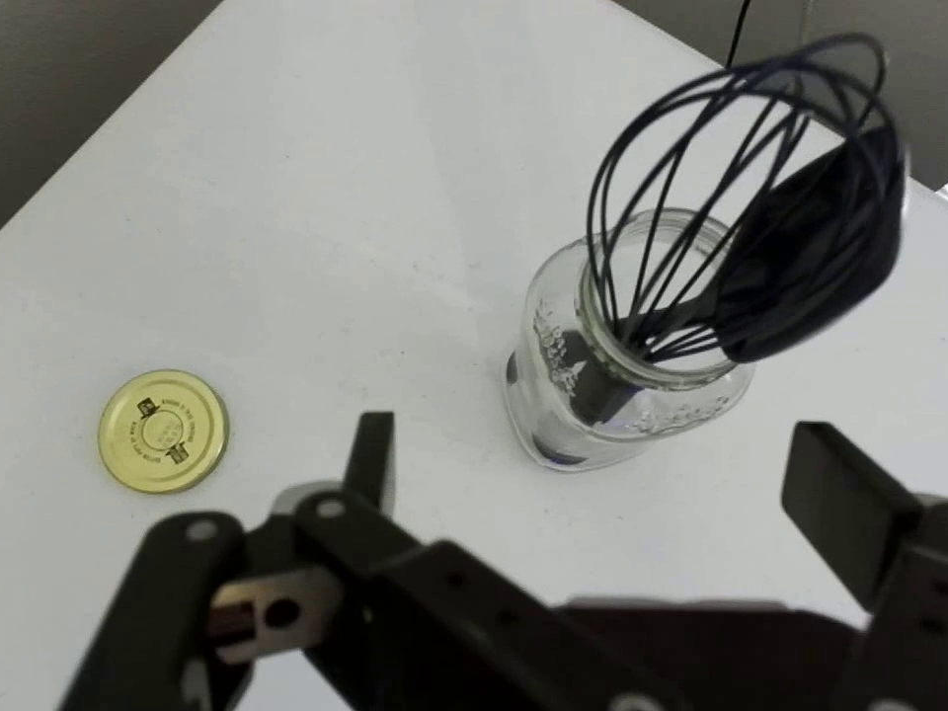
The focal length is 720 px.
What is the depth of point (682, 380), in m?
0.251
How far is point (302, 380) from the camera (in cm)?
39.7
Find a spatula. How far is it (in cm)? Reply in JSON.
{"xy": [803, 257], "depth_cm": 21.5}
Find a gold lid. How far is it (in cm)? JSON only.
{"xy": [164, 432], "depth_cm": 37.5}
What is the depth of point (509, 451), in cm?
39.4
